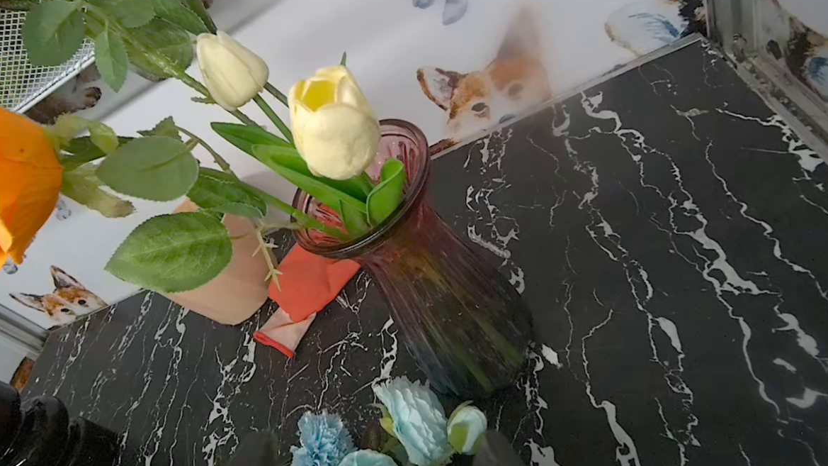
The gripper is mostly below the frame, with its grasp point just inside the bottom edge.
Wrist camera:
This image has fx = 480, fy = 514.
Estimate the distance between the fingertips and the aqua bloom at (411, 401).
My estimate: 11.1 in.
